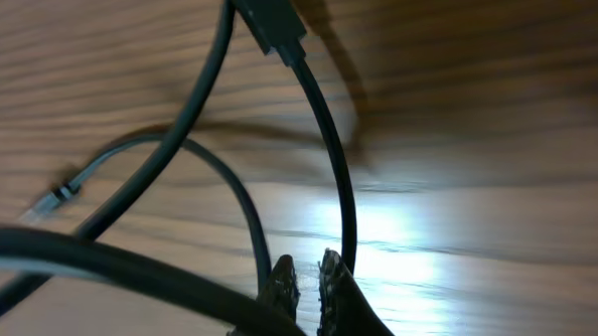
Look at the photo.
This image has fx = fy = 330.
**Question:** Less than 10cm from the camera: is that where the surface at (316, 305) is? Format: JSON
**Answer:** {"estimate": false}

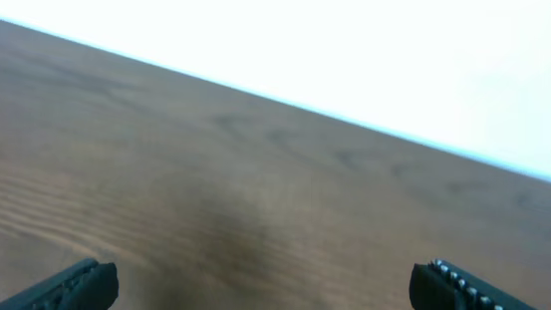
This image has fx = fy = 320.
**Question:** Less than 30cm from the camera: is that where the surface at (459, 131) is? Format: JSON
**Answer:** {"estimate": false}

